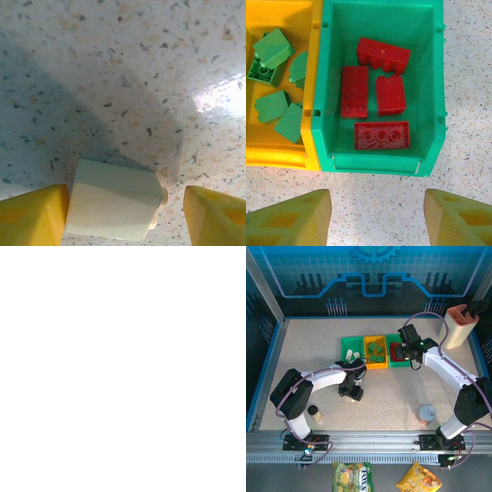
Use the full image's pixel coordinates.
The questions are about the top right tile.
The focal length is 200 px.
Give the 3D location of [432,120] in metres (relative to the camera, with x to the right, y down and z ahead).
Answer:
(0.060, -0.002, 0.187)

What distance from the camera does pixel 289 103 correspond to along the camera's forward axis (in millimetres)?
260

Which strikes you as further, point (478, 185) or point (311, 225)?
point (478, 185)

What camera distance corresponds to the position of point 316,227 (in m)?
0.072

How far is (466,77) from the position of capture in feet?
0.869

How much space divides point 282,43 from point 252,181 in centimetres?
17.7

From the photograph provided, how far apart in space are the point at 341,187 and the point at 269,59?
176 millimetres

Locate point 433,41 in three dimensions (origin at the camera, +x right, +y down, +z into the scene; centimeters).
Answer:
(6.3, -8.0, 19.4)

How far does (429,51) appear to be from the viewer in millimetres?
204

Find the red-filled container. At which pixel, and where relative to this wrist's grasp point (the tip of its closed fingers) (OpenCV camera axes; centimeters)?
(420, 77), offset (5.7, -9.1, 14.7)

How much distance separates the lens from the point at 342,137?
0.256m

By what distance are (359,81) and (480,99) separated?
160 mm

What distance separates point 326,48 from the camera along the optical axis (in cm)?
19.4

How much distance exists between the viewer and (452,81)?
0.265 meters

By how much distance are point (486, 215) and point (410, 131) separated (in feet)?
0.604

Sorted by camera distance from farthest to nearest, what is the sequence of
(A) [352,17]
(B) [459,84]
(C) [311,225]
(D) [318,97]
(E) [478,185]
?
(B) [459,84] → (E) [478,185] → (A) [352,17] → (D) [318,97] → (C) [311,225]

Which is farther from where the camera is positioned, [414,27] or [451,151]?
[451,151]

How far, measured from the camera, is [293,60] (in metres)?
0.244
